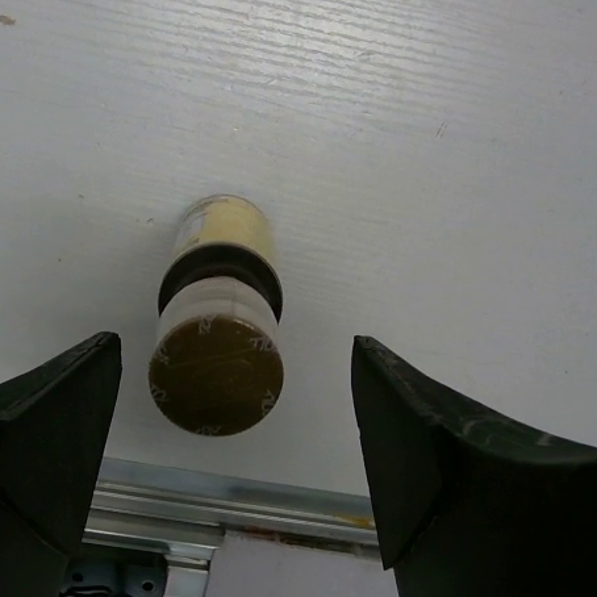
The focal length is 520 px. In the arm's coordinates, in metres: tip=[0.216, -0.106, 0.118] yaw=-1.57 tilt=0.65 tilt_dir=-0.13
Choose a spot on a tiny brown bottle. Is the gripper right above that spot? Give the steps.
Tiny brown bottle: pixel (217, 360)
Spot straight below the gripper: (233, 344)
Error right in the image: about -0.006 m
Error up in the image: about 0.012 m, ignoring height (the point only appears below the landing spot because of the viewpoint)
Image right, in the arm's axes = (cos(yaw), sin(yaw)) = (cos(-1.57), sin(-1.57)) = (0.001, -1.000)
Image up, in the arm's axes = (-sin(yaw), cos(yaw)) = (1.000, 0.001)
Move = error right * image right + error up * image up = -0.006 * (0.001, -1.000) + 0.012 * (1.000, 0.001) = (0.012, 0.006) m
Target = tip + move = (0.216, -0.106) + (0.012, 0.006) = (0.228, -0.100) m
Length of the move = sqrt(0.012^2 + 0.006^2) = 0.013 m
Lined up (within 0.02 m)? 0.013 < 0.02, so yes
